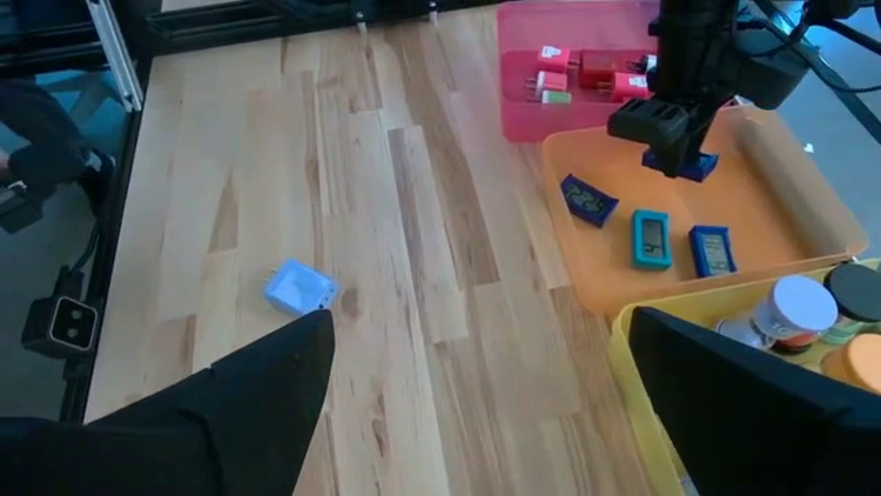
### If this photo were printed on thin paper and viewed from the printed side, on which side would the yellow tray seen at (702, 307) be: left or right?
right

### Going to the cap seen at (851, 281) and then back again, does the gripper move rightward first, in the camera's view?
yes

